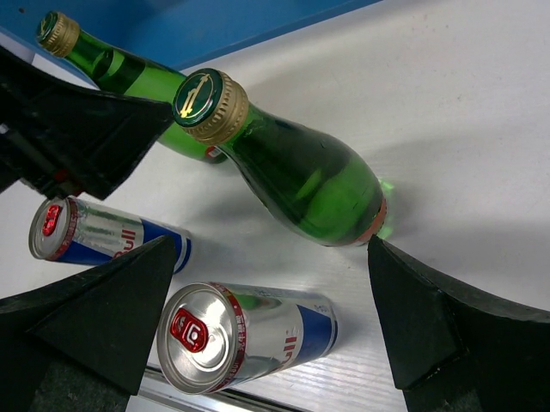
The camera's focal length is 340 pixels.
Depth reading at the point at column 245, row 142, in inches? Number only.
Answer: 5.5
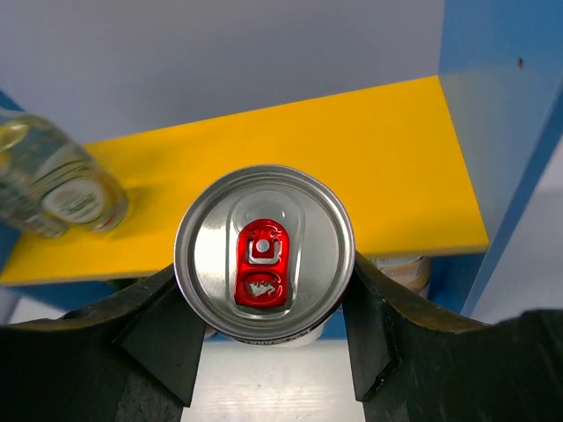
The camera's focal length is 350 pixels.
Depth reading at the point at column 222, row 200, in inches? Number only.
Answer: 4.4
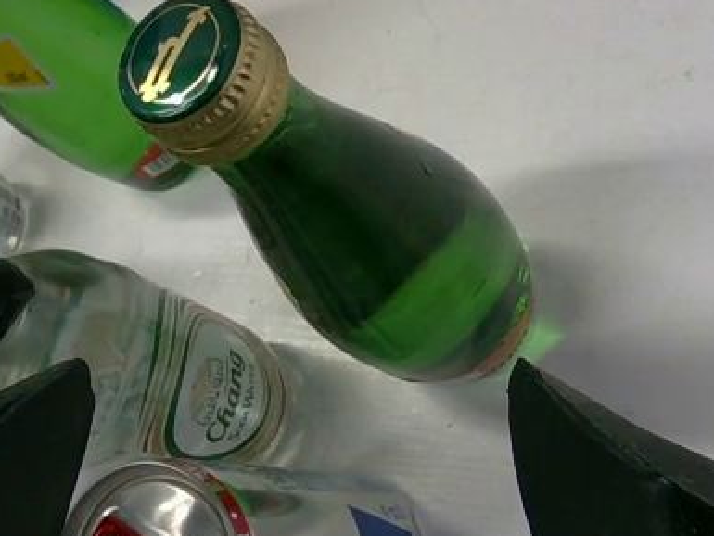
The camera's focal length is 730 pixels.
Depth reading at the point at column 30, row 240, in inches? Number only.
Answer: 15.3
